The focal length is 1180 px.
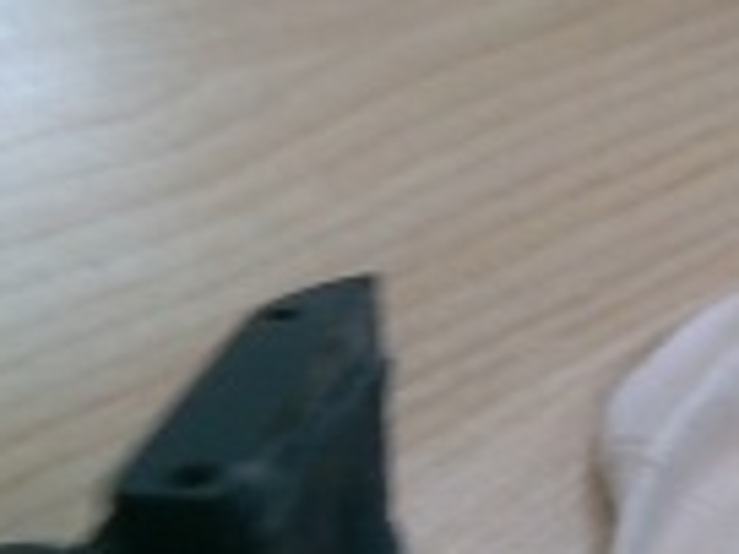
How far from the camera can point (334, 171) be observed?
184mm

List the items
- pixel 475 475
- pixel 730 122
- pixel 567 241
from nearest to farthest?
1. pixel 475 475
2. pixel 567 241
3. pixel 730 122

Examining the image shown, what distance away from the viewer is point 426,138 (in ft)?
0.63

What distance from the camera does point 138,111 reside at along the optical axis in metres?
0.19

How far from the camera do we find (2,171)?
179 mm

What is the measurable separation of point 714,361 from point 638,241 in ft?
0.09

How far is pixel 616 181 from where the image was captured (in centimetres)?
18.9

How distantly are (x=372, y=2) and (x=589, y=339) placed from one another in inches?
3.31

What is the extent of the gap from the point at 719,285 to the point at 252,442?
0.378 ft

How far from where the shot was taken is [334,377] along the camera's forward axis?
0.09 metres

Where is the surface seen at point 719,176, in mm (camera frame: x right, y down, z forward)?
(59, -17, 193)

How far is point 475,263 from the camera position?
173 millimetres

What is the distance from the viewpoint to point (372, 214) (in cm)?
17.8

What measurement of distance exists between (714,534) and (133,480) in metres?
0.09

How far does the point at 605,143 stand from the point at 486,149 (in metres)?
0.02

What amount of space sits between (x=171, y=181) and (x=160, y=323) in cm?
2.7

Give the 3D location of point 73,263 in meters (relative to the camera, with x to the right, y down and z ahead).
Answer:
(-0.038, -0.001, 0.167)

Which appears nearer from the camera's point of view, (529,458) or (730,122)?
(529,458)

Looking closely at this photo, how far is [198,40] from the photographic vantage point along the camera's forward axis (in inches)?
8.05

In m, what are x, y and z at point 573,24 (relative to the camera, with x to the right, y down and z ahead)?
(0.039, -0.047, 0.221)

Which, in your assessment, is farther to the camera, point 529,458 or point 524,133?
point 524,133

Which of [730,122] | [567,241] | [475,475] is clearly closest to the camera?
[475,475]
